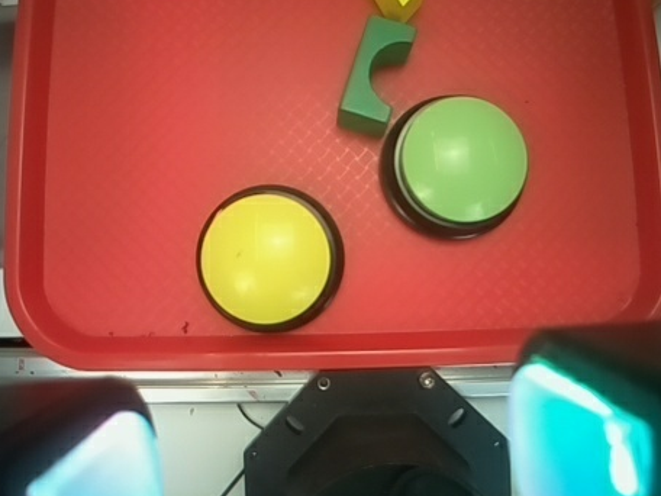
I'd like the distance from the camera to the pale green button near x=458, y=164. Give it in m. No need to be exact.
0.26
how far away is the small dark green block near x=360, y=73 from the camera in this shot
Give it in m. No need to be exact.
0.27
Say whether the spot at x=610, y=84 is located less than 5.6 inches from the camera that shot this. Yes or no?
No
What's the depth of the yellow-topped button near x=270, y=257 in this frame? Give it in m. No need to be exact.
0.26
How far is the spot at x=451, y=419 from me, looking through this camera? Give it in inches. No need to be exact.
11
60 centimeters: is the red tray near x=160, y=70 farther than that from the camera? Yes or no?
No
